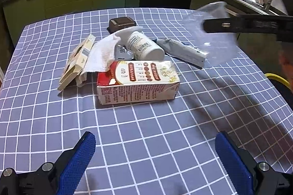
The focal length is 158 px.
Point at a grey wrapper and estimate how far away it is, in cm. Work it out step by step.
Pixel: (183, 51)
Edges: (156, 40), (204, 61)
Size in pixels = √((204 − 156)² + (61 − 40)²) = 52 px
Physical size ≈ 10.6 cm
Distance = focal length × physical size ÷ size in pixels = 158 × 10.6 ÷ 52 = 32.2 cm
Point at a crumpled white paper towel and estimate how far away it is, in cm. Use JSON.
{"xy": [106, 51], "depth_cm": 22.4}
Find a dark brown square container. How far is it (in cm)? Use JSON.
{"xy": [121, 23], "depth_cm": 35.0}
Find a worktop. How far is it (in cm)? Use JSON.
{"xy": [155, 153], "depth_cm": 17.8}
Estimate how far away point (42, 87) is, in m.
0.225
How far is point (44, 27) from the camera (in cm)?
35.4
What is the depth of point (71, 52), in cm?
29.8
